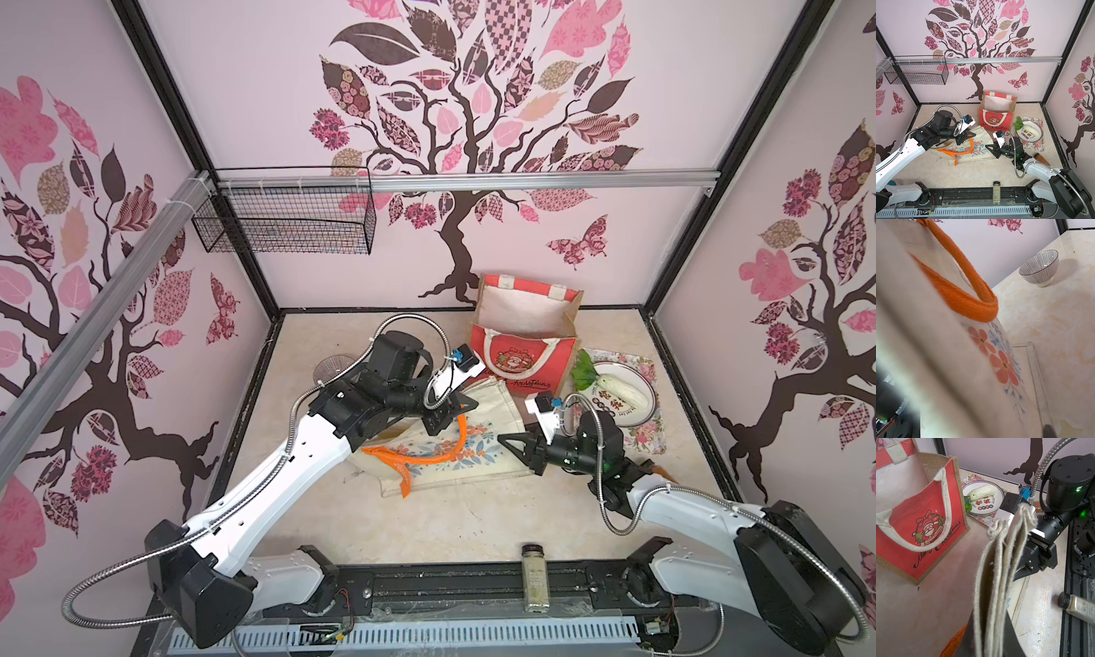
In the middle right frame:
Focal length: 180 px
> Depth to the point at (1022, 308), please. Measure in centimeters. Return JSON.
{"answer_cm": 48.1}
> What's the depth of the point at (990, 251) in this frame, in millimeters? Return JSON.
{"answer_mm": 713}
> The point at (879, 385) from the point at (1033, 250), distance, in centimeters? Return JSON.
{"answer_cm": 67.7}
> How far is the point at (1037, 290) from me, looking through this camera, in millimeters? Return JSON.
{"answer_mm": 498}
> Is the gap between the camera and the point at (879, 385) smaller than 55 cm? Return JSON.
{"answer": true}
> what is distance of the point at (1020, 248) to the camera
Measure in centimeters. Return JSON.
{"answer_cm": 73.8}
